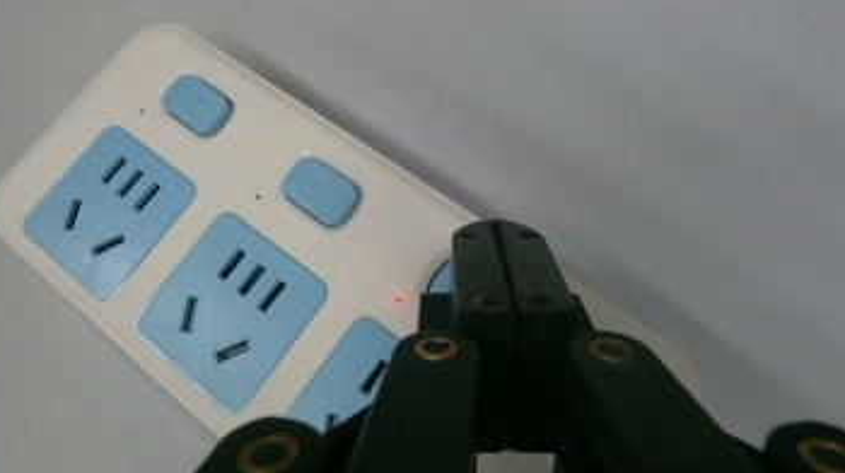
Would rotating the camera to the left push the power strip further from the centre of view? Answer: no
If the camera pans right, will the power strip drift toward the middle of the frame? Answer: no
